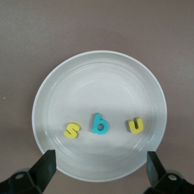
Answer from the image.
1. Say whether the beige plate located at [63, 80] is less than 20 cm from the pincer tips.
Yep.
